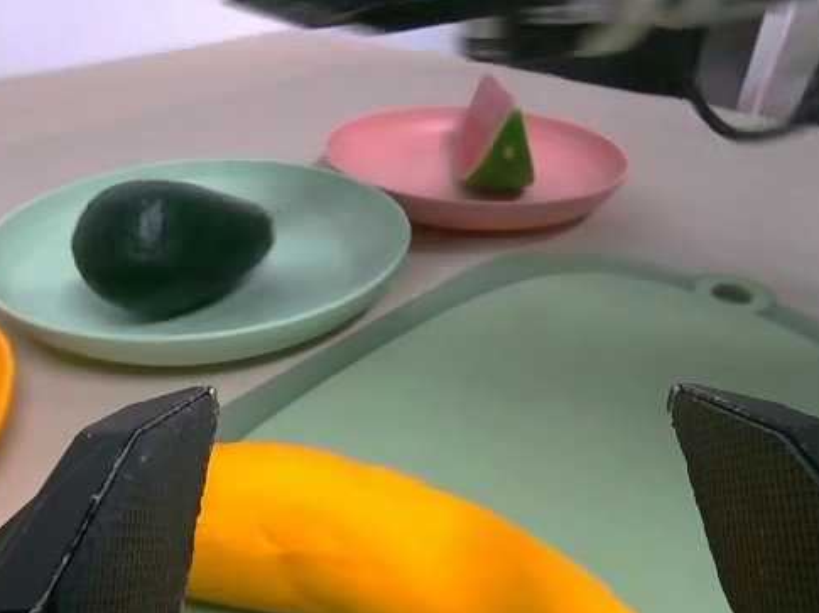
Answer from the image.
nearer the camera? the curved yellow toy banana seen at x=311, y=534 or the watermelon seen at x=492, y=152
The curved yellow toy banana.
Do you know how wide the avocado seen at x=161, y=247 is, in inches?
Approximately 2.8 in.
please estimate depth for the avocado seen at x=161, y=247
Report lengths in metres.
Approximately 0.259 m.
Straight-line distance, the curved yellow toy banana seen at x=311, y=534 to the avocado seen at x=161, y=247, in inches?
Approximately 6.0 in.
